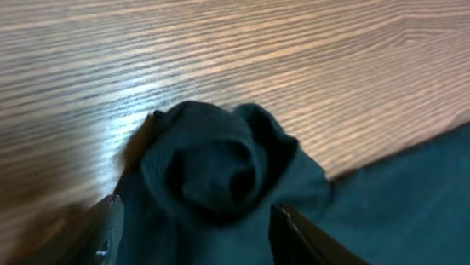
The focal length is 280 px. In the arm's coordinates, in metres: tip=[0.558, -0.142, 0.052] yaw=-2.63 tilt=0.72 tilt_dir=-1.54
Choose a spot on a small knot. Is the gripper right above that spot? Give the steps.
Small knot: at (206, 163)
Spot straight below the gripper: (159, 193)
Gap right in the picture: about 0.024 m
Gap up in the picture: about 0.016 m
Picture right, in the arm's axes = (cos(yaw), sin(yaw)) = (cos(-2.63), sin(-2.63)) = (-0.872, -0.490)
Picture up, in the arm's axes = (-sin(yaw), cos(yaw)) = (0.490, -0.872)
Move = gap right * picture right + gap up * picture up = 0.024 * (-0.872, -0.490) + 0.016 * (0.490, -0.872) = (-0.013, -0.026) m
New position = tip + move = (0.558, -0.142) + (-0.013, -0.026) = (0.545, -0.168) m
Length of the move = sqrt((-0.013)^2 + (-0.026)^2) = 0.029 m
Lined up (within 0.02 m)? 0.029 >= 0.02, so no
